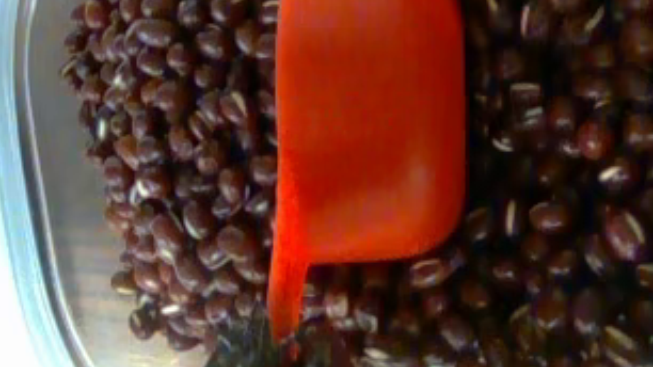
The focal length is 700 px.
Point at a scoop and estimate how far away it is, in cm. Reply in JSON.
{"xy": [372, 39], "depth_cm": 10.1}
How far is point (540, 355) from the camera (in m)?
0.102
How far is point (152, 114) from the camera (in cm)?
14.2
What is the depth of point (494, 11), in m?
0.104
